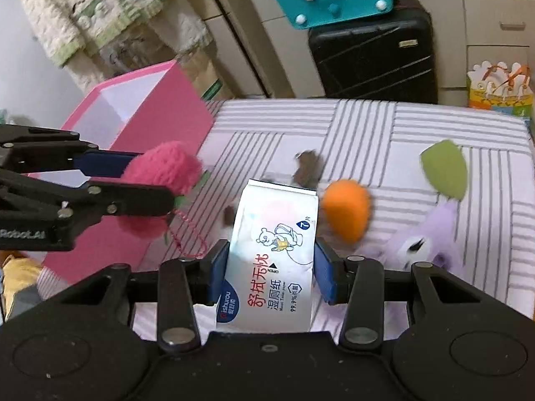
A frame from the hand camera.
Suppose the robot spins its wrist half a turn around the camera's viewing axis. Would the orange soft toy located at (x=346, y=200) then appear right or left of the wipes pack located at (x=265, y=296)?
left
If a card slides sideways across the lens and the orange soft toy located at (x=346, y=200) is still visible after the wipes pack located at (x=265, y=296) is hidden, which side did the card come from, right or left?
left
